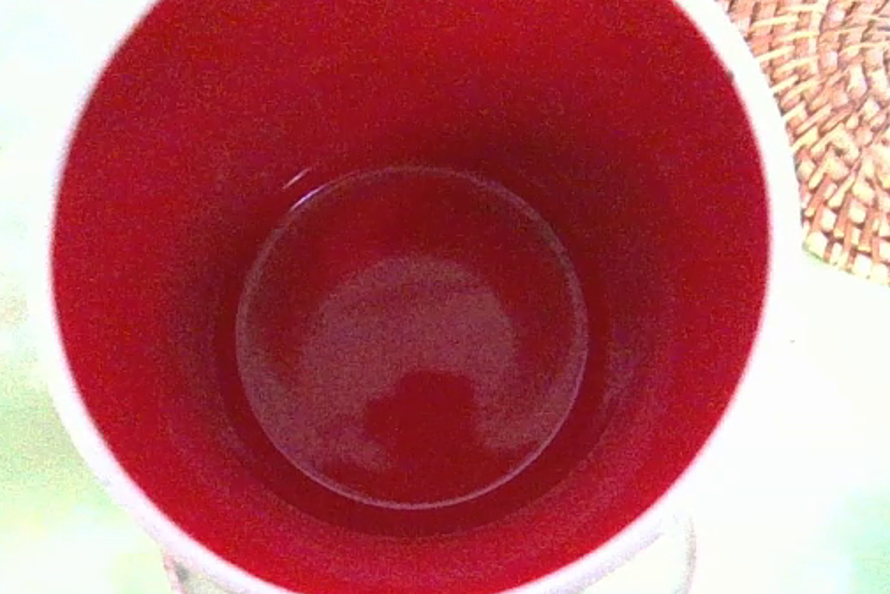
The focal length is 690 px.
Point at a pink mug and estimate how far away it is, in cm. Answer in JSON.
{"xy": [418, 235], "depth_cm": 15.1}
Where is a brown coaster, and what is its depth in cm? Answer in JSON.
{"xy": [850, 36], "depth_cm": 15.4}
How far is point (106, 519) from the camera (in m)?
0.158
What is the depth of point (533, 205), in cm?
14.8
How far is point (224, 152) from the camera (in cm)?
10.7
